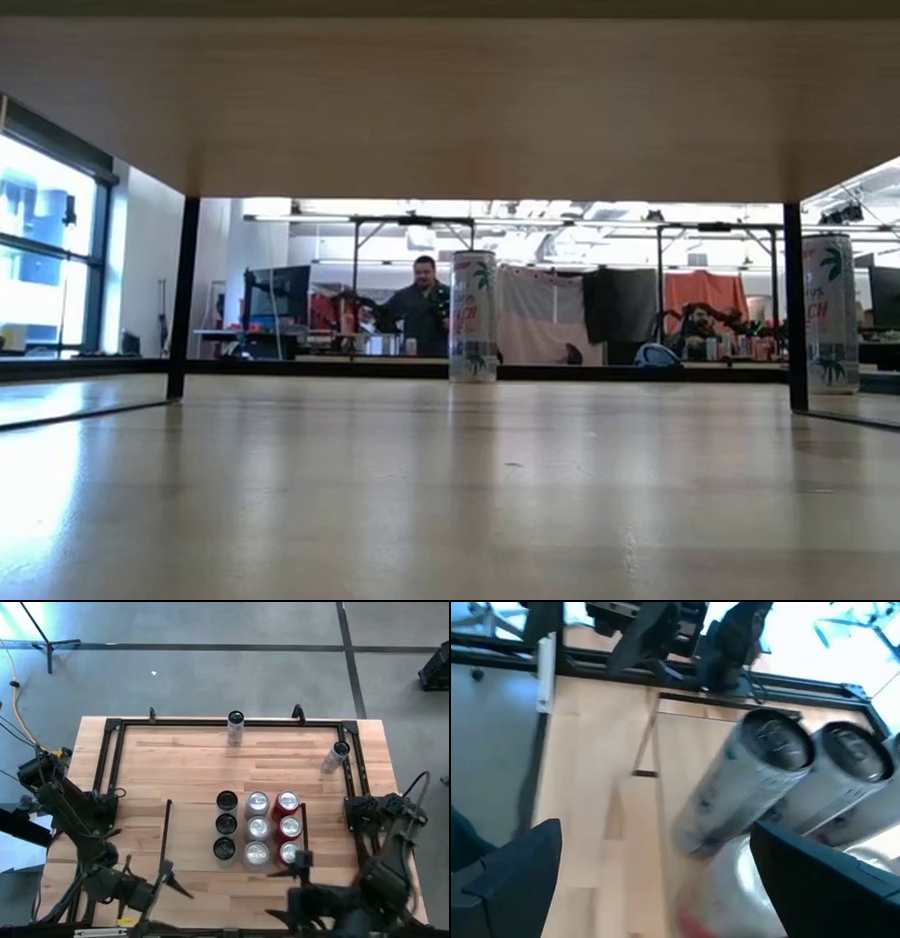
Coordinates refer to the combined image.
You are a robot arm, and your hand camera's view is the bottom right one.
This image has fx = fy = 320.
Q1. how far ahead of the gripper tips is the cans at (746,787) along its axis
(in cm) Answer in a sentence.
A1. Measured along the approach axis, the fingertips are short of the cans at (746,787) by 10.5 cm.

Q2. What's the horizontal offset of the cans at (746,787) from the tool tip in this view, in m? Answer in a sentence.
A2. To line the gripper up with the cans at (746,787), it needs to move 0.066 m right.

